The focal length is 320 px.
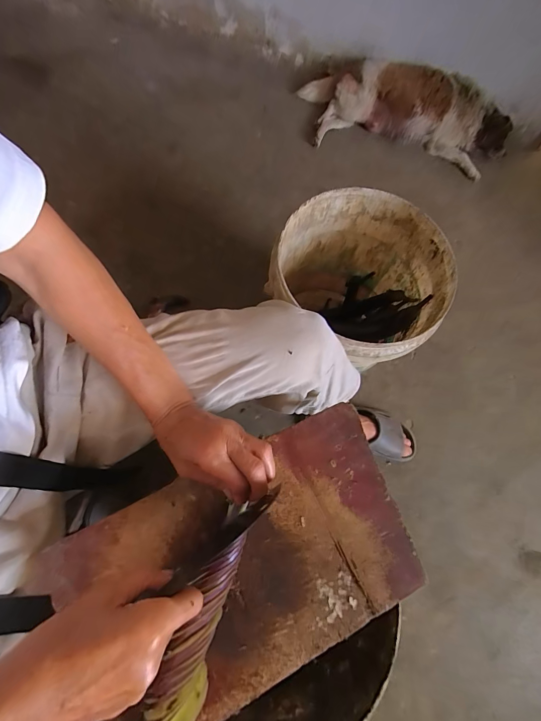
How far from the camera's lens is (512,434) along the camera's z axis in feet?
2.516

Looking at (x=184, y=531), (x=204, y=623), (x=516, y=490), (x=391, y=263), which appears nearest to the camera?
(x=204, y=623)

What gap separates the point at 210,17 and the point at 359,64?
1.434 feet

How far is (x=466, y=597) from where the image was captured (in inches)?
25.91

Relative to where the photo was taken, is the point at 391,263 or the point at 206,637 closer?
the point at 206,637

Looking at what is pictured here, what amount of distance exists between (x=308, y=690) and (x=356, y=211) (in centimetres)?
70.4

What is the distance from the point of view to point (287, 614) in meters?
0.329

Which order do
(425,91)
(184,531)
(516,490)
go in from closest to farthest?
(184,531), (516,490), (425,91)

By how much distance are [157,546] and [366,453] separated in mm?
251

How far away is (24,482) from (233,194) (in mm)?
867

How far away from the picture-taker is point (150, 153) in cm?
93.0

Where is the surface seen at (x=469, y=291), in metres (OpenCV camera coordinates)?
(0.547, -0.190, 0.890)

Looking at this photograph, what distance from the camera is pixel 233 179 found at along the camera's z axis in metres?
0.943

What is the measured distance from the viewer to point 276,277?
1.656 ft

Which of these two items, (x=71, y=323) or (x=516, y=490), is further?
(x=516, y=490)

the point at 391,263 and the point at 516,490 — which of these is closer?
the point at 391,263

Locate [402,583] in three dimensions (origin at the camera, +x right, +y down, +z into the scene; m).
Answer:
(0.139, 0.235, 0.340)

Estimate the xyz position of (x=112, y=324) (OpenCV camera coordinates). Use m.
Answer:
(-0.151, -0.034, 0.310)

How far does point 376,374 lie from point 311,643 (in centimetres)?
55.7

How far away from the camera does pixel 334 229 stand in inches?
24.39

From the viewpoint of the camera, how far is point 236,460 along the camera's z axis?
31.6 cm

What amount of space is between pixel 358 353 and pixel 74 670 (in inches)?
16.87

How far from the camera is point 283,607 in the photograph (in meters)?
0.331
